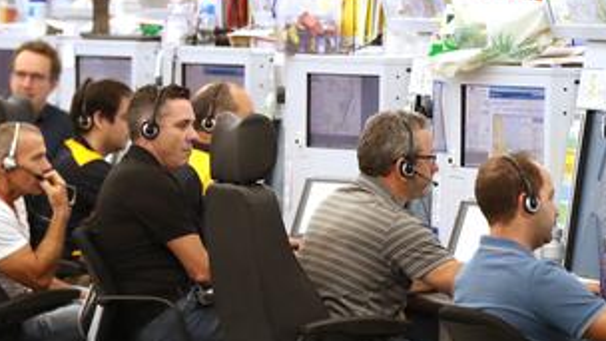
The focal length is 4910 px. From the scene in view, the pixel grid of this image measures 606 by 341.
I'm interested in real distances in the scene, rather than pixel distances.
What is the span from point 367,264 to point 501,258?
1.57 metres

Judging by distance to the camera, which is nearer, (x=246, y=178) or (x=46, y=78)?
(x=246, y=178)

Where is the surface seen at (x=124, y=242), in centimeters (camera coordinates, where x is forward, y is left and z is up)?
(1374, 50, -20)

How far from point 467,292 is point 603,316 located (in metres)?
0.51

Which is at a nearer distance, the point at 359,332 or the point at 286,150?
the point at 359,332

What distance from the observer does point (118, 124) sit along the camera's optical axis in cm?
1644

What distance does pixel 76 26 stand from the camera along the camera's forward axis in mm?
20622

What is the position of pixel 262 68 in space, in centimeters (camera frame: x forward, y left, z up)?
(1605, 13, 33)

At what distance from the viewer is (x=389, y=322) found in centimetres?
1206

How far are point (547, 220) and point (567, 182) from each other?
1851 millimetres

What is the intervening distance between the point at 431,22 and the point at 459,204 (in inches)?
51.5

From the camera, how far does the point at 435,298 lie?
13.1 metres

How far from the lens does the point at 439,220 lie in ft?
46.1

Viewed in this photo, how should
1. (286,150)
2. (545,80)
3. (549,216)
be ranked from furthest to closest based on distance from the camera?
(286,150)
(545,80)
(549,216)

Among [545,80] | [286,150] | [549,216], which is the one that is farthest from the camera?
[286,150]

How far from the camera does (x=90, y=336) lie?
13.7 meters

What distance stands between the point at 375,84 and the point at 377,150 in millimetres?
2448

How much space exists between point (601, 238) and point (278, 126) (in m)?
3.35

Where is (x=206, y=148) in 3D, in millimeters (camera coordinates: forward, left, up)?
(15441, 304, 69)

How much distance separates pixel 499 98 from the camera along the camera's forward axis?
44.6 feet

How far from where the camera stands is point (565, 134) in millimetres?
13145

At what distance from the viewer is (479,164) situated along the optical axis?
45.3 ft

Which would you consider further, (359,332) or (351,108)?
(351,108)
